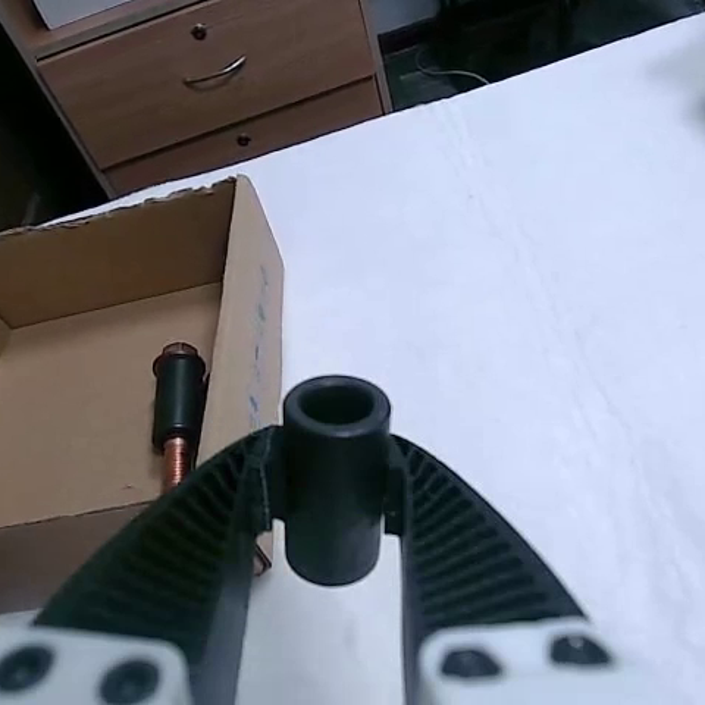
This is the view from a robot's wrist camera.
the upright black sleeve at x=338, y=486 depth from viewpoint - 5 inches
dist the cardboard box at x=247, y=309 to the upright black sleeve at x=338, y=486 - 5 inches
